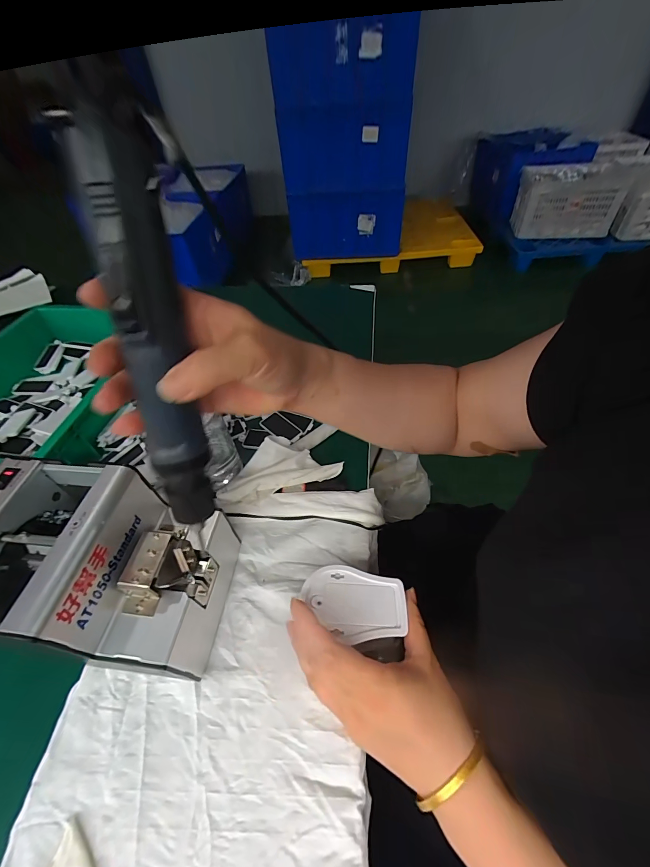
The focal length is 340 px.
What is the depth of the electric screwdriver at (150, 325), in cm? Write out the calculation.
Edges: (97, 73), (182, 525)
Physical size across the view ≈ 27.9 cm
Size in pixels = √((182 - 97)² + (525 - 73)²) = 460 px
Depth = focal length × physical size / size in pixels = 340 × 27.9 / 460 = 20.6 cm
